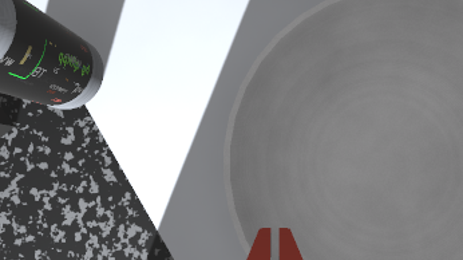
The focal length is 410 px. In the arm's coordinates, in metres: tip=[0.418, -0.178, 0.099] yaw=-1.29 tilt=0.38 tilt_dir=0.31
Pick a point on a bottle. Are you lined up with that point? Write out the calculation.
Bottle: pixel (2, 39)
Going straight down, the gripper lands at: (276, 209)
Error right in the picture ~ -0.105 m
Error up in the picture ~ 0.071 m
Picture right, in the arm's axes = (cos(yaw), sin(yaw)) = (cos(-1.29), sin(-1.29)) = (0.277, -0.961)
Picture up, in the arm's axes = (-sin(yaw), cos(yaw)) = (0.961, 0.277)
Move = error right * picture right + error up * picture up = -0.105 * (0.277, -0.961) + 0.071 * (0.961, 0.277) = (0.039, 0.121) m
New position = tip + move = (0.418, -0.178) + (0.039, 0.121) = (0.457, -0.057) m
Length of the move = sqrt(0.039**2 + 0.121**2) = 0.127 m
Lined up (within 0.02 m)? 0.127 >= 0.02, so no
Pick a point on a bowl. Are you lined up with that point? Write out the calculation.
Bowl: pixel (416, 166)
Going straight down, the gripper lands at: (276, 209)
Error right in the picture ~ 0.080 m
Error up in the picture ~ 0.023 m
Picture right, in the arm's axes = (cos(yaw), sin(yaw)) = (cos(-1.29), sin(-1.29)) = (0.277, -0.961)
Picture up, in the arm's axes = (-sin(yaw), cos(yaw)) = (0.961, 0.277)
Move = error right * picture right + error up * picture up = 0.080 * (0.277, -0.961) + 0.023 * (0.961, 0.277) = (0.044, -0.071) m
New position = tip + move = (0.418, -0.178) + (0.044, -0.071) = (0.462, -0.249) m
Length of the move = sqrt(0.044**2 + (-0.071)**2) = 0.084 m
Lined up (within 0.02 m)? 0.084 >= 0.02, so no
